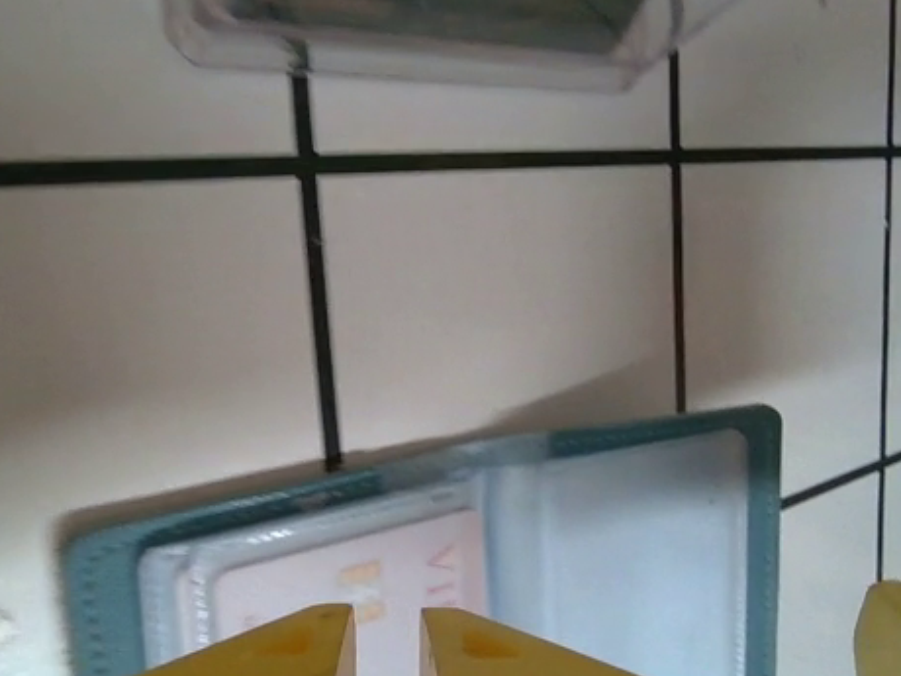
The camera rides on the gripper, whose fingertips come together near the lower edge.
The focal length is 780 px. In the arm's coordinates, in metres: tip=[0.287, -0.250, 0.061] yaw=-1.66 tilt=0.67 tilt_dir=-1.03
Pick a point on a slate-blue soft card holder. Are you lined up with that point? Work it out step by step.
Slate-blue soft card holder: at (629, 533)
Spot straight below the gripper: (241, 541)
Offset right in the picture ~ 0.089 m
Offset up in the picture ~ -0.012 m
Picture right, in the arm's axes = (cos(yaw), sin(yaw)) = (cos(-1.66), sin(-1.66)) = (-0.089, -0.996)
Picture up, in the arm's axes = (-sin(yaw), cos(yaw)) = (0.996, -0.089)
Move = offset right * picture right + offset up * picture up = 0.089 * (-0.089, -0.996) + (-0.012) * (0.996, -0.089) = (-0.020, -0.088) m
Goal = tip + move = (0.287, -0.250) + (-0.020, -0.088) = (0.267, -0.338) m
Length of the move = sqrt((-0.020)**2 + (-0.088)**2) = 0.090 m
Lined up (within 0.02 m)? 0.090 >= 0.02, so no
